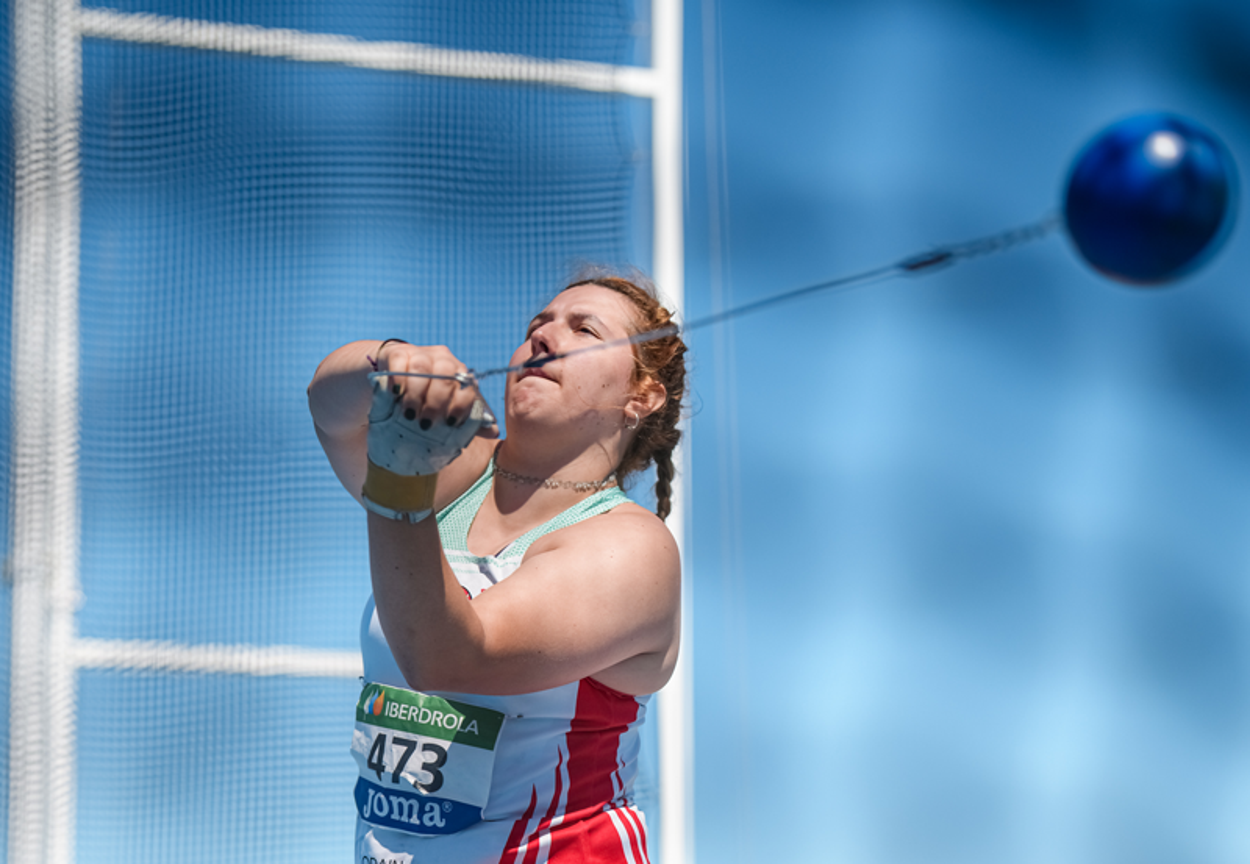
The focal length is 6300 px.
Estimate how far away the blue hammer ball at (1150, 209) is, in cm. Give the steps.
Edges: (1062, 202), (1238, 202)
Physical span: about 10.2 cm
Span in pixels = 1238 - 1062 = 176 px
Depth = focal length * physical span / span in pixels = 6300 * 10.2 / 176 = 365.1 cm
